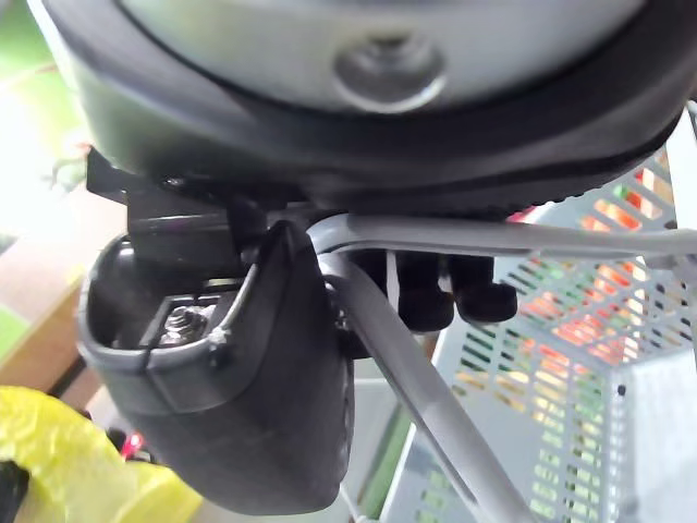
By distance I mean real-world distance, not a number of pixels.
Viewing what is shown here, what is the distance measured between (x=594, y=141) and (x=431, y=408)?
0.216 feet

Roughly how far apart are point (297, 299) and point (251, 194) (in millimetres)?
22

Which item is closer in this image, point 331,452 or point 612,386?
point 331,452

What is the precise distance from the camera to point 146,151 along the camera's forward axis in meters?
0.05

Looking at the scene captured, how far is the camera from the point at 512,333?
11.77 inches

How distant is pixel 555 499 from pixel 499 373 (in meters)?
0.10

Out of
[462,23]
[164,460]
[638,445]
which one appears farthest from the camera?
[638,445]

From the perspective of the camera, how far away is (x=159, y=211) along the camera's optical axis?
0.191 feet

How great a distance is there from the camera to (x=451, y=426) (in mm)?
81

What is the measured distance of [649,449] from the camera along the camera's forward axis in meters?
0.27

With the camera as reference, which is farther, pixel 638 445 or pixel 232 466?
pixel 638 445

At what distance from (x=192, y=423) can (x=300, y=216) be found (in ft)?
0.15

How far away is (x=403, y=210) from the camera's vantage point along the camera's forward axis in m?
0.07

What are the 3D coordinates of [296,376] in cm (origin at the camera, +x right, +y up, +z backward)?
(-1.1, -2.1, -6.4)

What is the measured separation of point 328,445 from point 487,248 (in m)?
0.06

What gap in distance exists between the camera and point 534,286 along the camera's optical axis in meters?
0.28

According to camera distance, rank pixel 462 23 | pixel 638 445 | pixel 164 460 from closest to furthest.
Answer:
pixel 462 23 < pixel 164 460 < pixel 638 445

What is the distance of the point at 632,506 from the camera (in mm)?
262

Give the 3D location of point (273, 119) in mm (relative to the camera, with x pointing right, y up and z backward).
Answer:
(-12, 22, -50)

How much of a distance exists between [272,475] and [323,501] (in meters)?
0.02

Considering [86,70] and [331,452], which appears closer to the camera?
[86,70]

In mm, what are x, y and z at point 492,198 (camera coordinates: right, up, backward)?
(28, 14, -66)

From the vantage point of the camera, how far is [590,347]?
305mm
